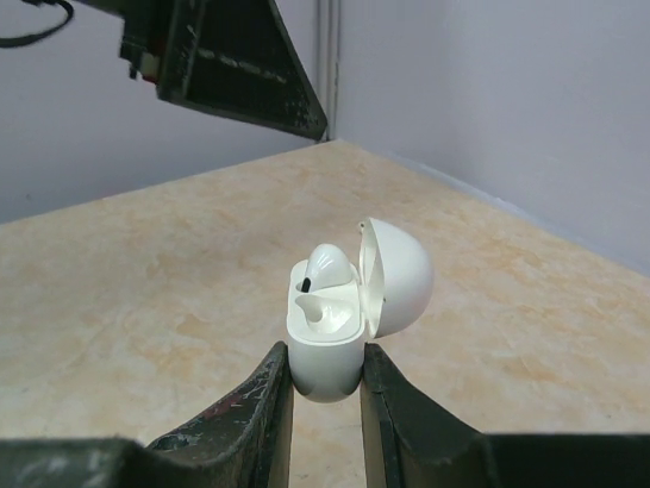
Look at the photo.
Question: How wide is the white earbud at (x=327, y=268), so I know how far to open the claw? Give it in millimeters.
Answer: ~13 mm

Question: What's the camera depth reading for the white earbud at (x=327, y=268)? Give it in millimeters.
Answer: ~136 mm

